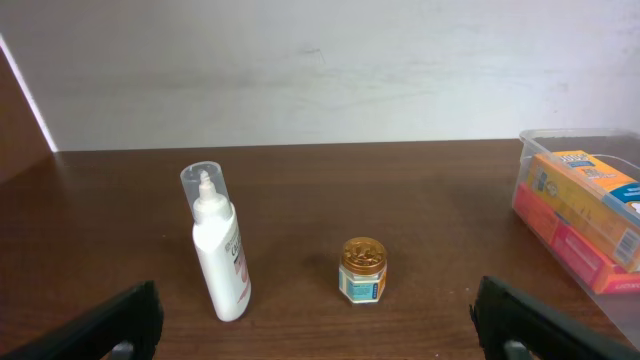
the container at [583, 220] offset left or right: Right 24.8 cm.
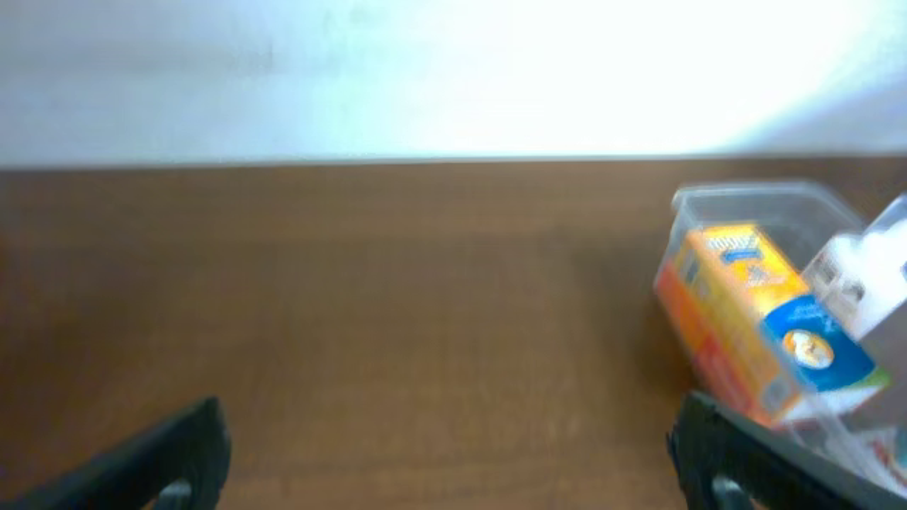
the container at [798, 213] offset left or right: Right 29.6 cm.
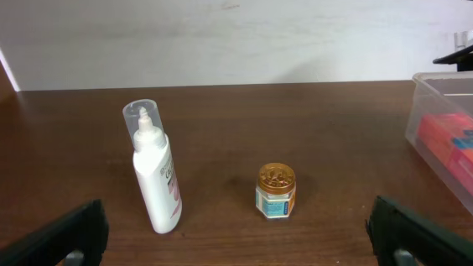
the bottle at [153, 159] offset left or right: Left 7.7 cm.
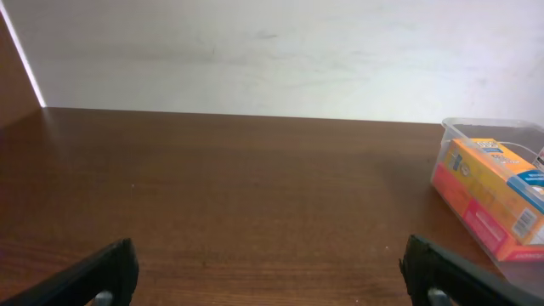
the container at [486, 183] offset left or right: Right 24.4 cm.
